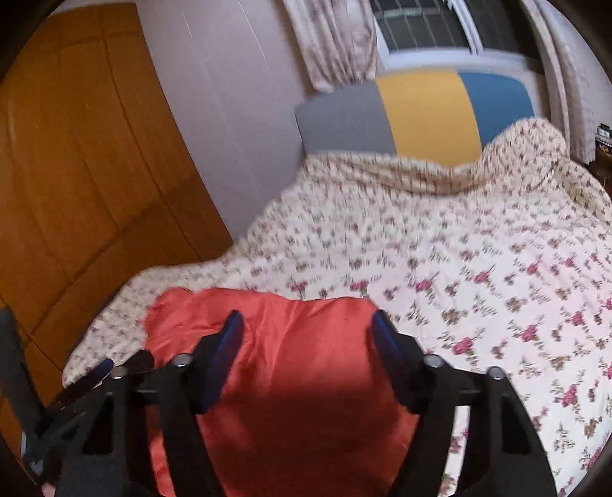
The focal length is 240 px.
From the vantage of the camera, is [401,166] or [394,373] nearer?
[394,373]

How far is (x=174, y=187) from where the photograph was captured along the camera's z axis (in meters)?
1.37

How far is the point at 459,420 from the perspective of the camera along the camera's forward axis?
15.5 cm

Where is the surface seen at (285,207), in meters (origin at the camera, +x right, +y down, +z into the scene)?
(-0.067, -0.159, 0.755)

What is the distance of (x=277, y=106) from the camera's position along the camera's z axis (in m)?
1.11

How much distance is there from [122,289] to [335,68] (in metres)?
1.29

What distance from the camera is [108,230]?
3.055ft

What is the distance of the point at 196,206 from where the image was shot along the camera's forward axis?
155.3cm

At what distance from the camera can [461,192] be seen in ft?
2.28

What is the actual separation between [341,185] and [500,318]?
770 millimetres

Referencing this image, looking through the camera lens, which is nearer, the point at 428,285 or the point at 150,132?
the point at 428,285

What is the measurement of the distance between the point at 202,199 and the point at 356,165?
125.0 cm

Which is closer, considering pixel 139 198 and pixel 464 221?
pixel 464 221

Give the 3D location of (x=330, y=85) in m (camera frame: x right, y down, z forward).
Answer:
(0.118, -0.812, 0.903)

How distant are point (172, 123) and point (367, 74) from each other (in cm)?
135.4

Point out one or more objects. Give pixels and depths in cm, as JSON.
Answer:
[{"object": "floral-quilted bed", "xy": [478, 248], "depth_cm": 31.2}, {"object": "headboard", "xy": [420, 110], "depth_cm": 69.1}]

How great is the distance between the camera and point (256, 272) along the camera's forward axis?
18.53 inches

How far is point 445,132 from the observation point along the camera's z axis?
2.254 feet
